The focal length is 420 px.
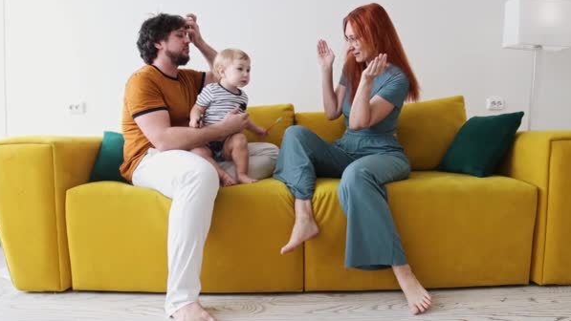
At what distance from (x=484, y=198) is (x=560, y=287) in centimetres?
47

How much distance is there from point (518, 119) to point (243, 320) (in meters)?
1.41

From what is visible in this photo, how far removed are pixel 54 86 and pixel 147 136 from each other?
59.1 inches

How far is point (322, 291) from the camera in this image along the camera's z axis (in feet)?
5.20

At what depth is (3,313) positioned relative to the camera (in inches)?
55.3

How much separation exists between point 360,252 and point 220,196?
526mm

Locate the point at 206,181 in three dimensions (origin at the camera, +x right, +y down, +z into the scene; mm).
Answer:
(-264, 68, 1393)

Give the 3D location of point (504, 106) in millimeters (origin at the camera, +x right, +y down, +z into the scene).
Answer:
(1391, -343, 2656)

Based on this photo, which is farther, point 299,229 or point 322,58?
point 322,58

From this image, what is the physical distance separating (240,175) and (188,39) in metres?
0.66

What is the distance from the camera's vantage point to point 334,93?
6.73 feet

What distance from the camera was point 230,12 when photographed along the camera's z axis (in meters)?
2.61

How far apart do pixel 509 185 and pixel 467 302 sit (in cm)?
46

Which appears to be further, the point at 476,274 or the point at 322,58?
the point at 322,58

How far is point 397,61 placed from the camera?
1845 mm

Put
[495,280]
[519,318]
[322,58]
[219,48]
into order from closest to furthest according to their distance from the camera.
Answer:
[519,318], [495,280], [322,58], [219,48]

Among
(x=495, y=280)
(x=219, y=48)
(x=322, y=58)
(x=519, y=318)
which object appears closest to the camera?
(x=519, y=318)

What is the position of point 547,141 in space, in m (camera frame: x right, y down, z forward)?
(0.96, -0.07, 1.54)

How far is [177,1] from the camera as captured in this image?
8.53ft

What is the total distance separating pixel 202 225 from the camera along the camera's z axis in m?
1.37

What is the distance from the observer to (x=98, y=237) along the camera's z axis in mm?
1546

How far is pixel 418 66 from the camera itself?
8.60 ft

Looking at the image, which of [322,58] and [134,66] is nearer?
[322,58]
